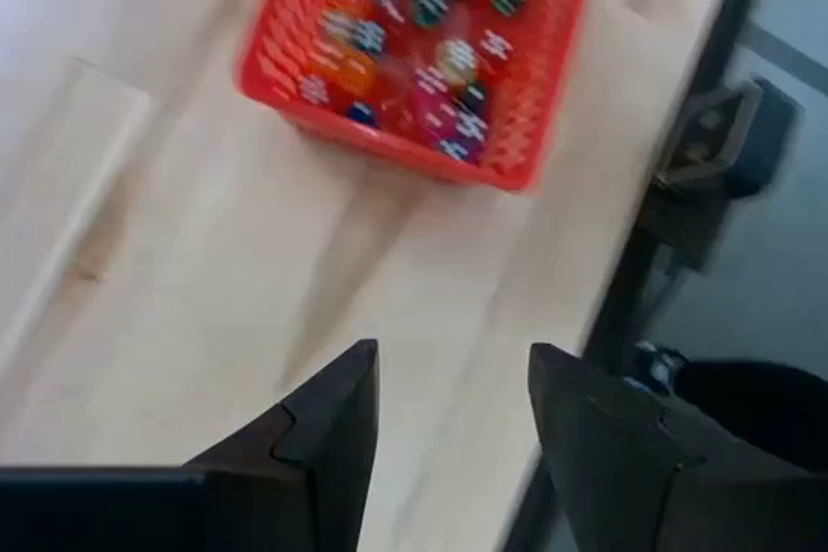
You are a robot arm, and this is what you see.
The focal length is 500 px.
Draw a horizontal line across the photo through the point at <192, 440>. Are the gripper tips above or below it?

The gripper tips appear above the point at <192, 440> in the photo.

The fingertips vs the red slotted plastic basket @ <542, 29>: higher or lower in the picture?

In the picture, the fingertips appear lower than the red slotted plastic basket @ <542, 29>.

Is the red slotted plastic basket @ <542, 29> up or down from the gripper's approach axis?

Go up.

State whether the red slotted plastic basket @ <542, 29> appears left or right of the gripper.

From what I can see, right.

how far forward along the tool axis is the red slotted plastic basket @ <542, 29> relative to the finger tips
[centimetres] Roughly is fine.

14 centimetres.

